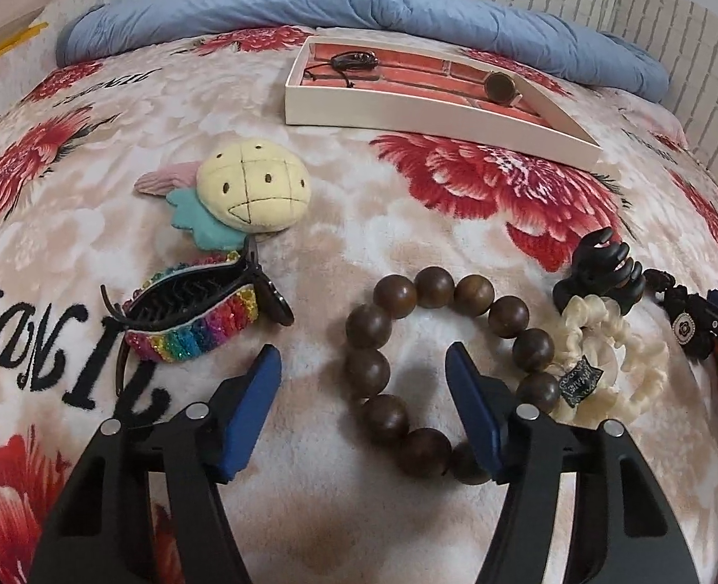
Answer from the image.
Q: What distance is the spot at pixel 601,295 from the camera at, in m?
A: Somewhere near 0.130 meters.
Q: What distance is the spot at pixel 305,109 from the camera at, in m?
A: Somewhere near 0.216 meters.
Q: What distance is the spot at pixel 244,378 from the camera at, in m?
A: Somewhere near 0.091 meters.
Q: What distance is the spot at pixel 559,507 from the camera at, in m?
A: Somewhere near 0.090 meters.
Q: What distance is the spot at pixel 345,339 from the camera at, in m?
A: Somewhere near 0.132 meters.
Q: What distance is the spot at pixel 273,6 from the camera at, in m?
A: Somewhere near 0.483 meters.
Q: In this picture, how far from the camera is the spot at pixel 348,353, in m?
A: Depth: 0.129 meters.
Q: Estimate, in the real 3D scene, the distance from the spot at pixel 559,507 to the spot at pixel 601,295. [m]
A: 0.107 meters
